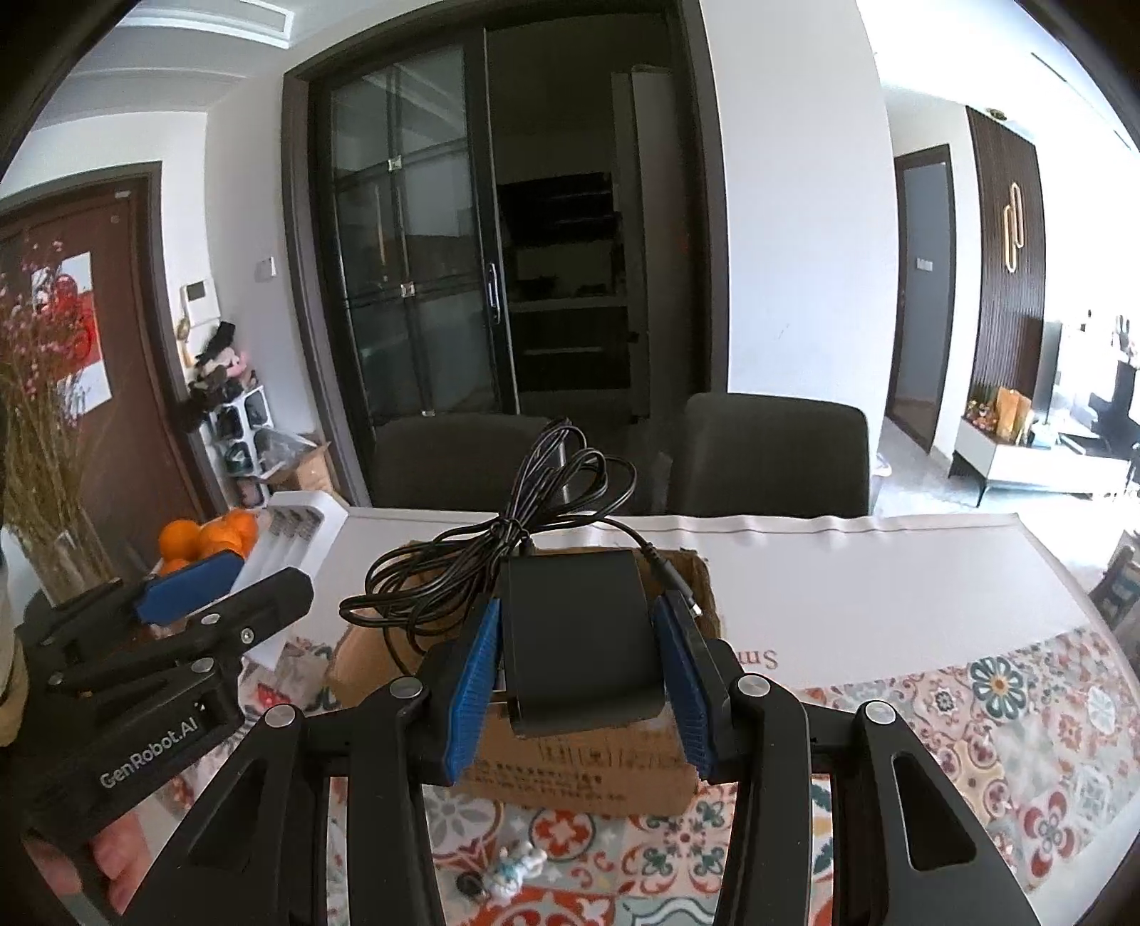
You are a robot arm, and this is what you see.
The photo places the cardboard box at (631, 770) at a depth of 210mm.
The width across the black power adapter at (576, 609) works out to 38mm.
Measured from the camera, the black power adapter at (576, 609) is 112mm away.
